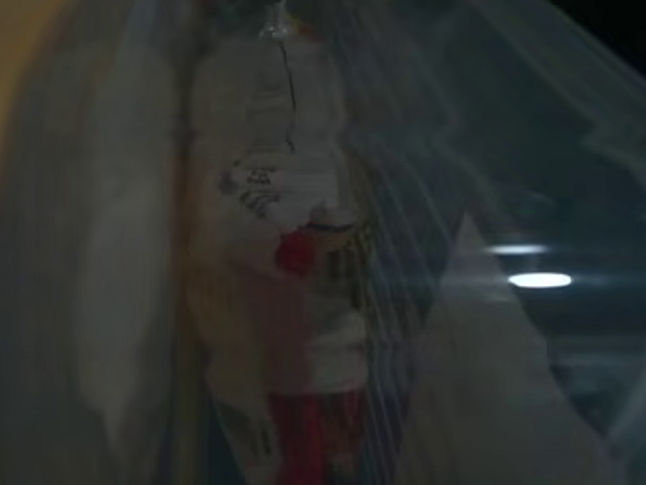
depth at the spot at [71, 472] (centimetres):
6.5
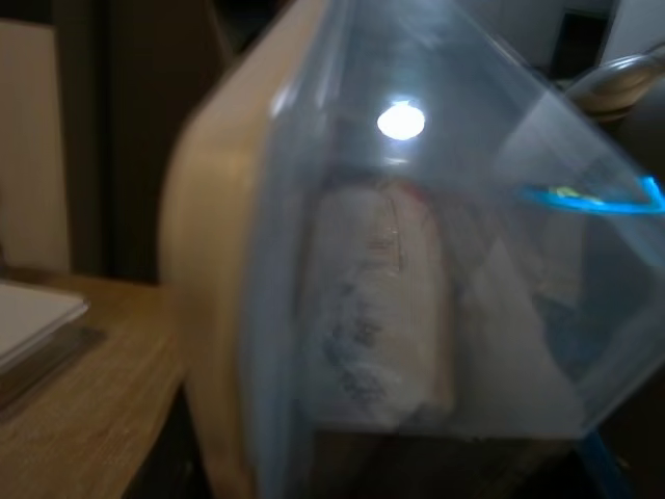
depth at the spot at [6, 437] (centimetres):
31.0
